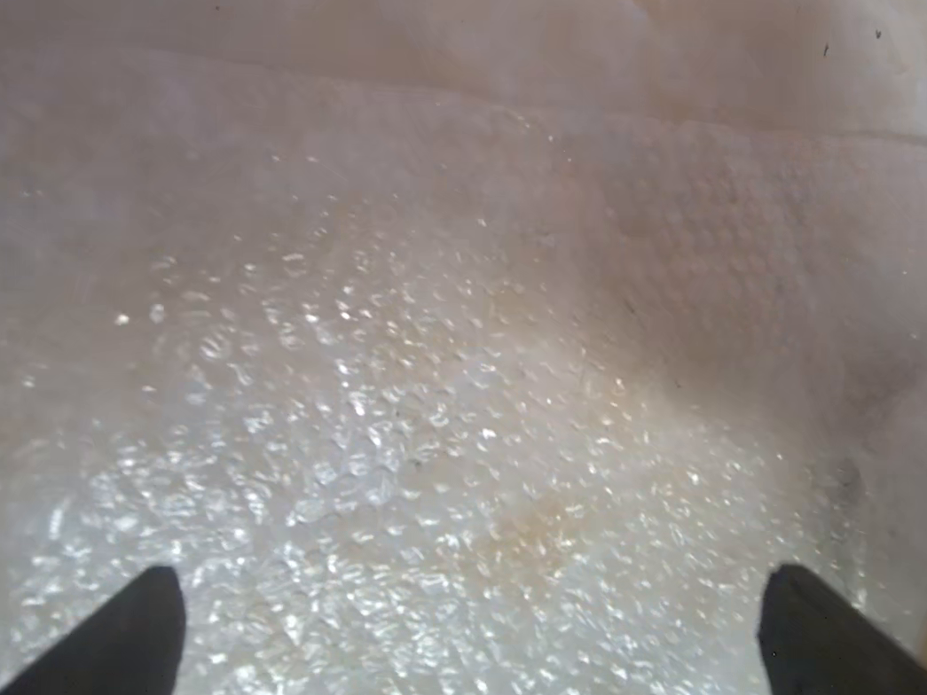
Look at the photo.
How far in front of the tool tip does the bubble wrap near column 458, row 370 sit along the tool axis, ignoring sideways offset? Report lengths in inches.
3.8
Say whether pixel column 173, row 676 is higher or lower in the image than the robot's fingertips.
lower
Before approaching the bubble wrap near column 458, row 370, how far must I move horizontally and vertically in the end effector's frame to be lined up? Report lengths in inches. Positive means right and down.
(-0.1, 1.1)
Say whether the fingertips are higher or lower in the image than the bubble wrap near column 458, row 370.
lower
